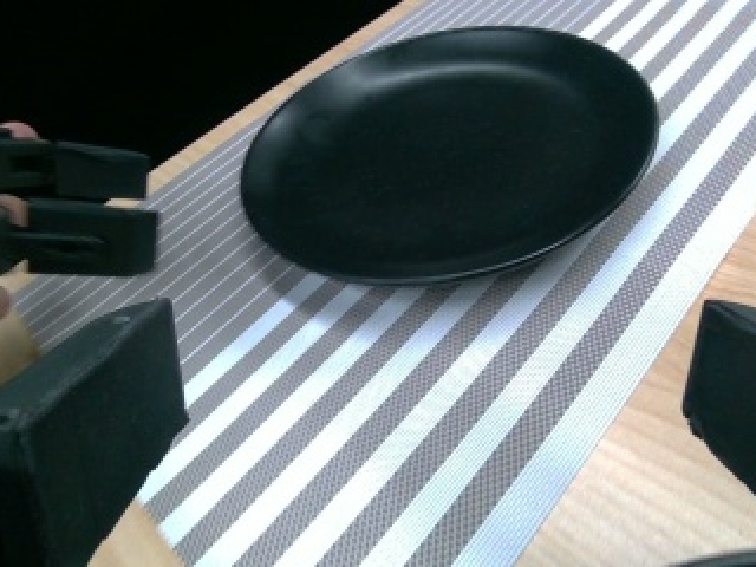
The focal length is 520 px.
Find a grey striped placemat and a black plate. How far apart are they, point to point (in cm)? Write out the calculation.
Grey striped placemat: pixel (504, 390), depth ≈ 19.3 cm
Black plate: pixel (457, 142), depth ≈ 28.5 cm
Offset across the image ≈ 11.9 cm
Depth offset = 28.5 − 19.3 = 9.2 cm
Distance = √(offset across the image² + depth offset²) = √(11.9² + 9.2²) = 15.0 cm
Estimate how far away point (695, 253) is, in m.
0.212
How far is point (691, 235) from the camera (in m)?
0.219
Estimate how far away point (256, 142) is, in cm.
29.4
